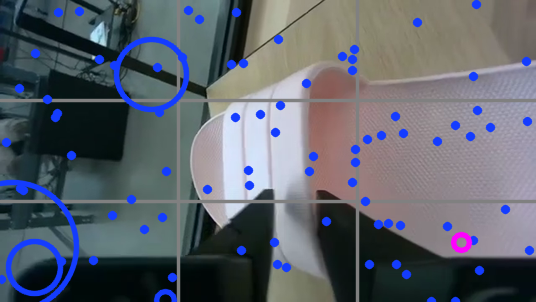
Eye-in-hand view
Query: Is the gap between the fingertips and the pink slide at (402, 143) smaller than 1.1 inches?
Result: No
